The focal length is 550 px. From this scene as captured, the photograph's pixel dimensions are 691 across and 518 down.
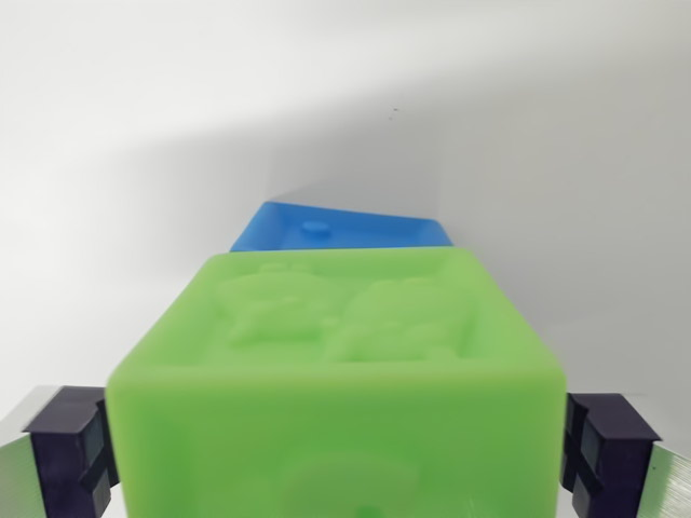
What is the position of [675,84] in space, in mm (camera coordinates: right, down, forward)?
(89, -49, 153)

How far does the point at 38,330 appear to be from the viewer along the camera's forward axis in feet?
0.573

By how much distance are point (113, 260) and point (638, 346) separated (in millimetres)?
167

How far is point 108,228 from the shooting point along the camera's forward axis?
6.50 inches

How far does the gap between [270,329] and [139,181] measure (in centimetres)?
10.1

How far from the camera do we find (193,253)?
6.57 inches

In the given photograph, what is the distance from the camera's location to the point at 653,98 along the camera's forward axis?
0.154 m

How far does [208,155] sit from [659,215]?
5.26 inches

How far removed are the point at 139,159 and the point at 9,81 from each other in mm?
40

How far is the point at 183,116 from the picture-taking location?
155mm

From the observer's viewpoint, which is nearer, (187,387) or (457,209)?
(187,387)

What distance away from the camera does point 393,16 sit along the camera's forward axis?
14.8 centimetres

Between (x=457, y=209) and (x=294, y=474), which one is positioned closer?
(x=294, y=474)

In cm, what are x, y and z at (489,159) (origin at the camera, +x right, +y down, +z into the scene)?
(3.9, -2.9, 15.9)

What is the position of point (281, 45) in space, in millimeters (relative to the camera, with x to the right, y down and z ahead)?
(-20, -59, 150)

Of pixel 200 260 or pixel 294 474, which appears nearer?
pixel 294 474

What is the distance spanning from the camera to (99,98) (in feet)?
0.506

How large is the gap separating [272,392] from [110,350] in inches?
5.09

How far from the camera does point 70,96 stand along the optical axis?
0.505 ft

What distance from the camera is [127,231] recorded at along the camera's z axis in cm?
16.5

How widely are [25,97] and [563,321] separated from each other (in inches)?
6.76
